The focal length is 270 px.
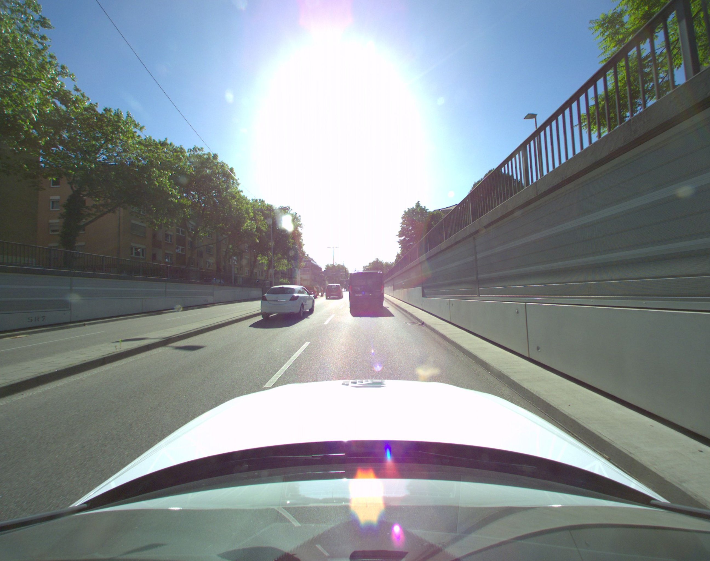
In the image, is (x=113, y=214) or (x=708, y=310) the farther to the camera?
(x=113, y=214)

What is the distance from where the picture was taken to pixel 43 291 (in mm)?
11677

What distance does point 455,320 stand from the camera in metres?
7.93

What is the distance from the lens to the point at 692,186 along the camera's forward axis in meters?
2.21

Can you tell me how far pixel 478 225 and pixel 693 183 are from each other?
3.77m

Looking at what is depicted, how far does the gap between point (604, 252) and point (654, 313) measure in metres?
0.83

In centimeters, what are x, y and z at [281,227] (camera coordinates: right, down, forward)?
(-1554, -1004, 5259)

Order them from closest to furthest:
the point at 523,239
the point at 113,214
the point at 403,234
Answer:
the point at 523,239, the point at 113,214, the point at 403,234

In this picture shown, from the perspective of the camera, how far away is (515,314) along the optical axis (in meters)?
4.74

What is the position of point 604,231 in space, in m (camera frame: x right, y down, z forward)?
(2.79, -0.54, 3.04)

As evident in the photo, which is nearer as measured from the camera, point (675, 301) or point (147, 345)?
point (675, 301)

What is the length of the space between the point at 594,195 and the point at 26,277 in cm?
1851

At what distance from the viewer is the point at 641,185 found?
261 centimetres

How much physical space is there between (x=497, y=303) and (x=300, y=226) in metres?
60.9

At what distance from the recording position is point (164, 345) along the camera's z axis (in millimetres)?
6509

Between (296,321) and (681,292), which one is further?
(296,321)

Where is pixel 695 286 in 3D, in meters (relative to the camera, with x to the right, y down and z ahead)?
(2.79, 0.07, 2.21)

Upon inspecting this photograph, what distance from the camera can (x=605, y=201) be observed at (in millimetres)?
2997

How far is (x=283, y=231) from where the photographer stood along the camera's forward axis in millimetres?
52062

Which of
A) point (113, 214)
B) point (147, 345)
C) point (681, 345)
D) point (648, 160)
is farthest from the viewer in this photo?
point (113, 214)

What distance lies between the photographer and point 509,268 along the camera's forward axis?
16.5 feet

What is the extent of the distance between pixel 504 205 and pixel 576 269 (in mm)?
1863

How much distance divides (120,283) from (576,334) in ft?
67.3
